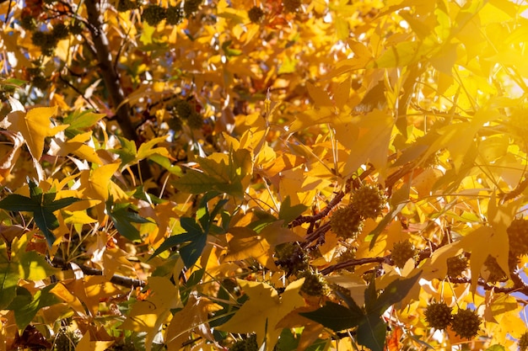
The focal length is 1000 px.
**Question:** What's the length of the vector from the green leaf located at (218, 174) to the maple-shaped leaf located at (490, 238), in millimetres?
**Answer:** The actual distance between the green leaf located at (218, 174) and the maple-shaped leaf located at (490, 238) is close to 275 millimetres.

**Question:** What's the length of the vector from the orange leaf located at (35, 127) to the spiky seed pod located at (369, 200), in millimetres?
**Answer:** The actual distance between the orange leaf located at (35, 127) and the spiky seed pod located at (369, 200) is close to 355 millimetres.

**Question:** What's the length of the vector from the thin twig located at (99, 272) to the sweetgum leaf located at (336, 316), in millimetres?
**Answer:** The actual distance between the thin twig located at (99, 272) and the sweetgum leaf located at (336, 316) is close to 420 millimetres.

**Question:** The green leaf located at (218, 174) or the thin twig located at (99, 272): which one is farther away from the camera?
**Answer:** Between the green leaf located at (218, 174) and the thin twig located at (99, 272), the one lying at greater depth is the thin twig.

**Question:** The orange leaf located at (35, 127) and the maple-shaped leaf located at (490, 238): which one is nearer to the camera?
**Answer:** Between the orange leaf located at (35, 127) and the maple-shaped leaf located at (490, 238), the one more in the foreground is the maple-shaped leaf.

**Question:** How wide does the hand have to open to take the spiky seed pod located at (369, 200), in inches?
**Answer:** Side to side, the width of the spiky seed pod located at (369, 200) is about 1.2 inches.

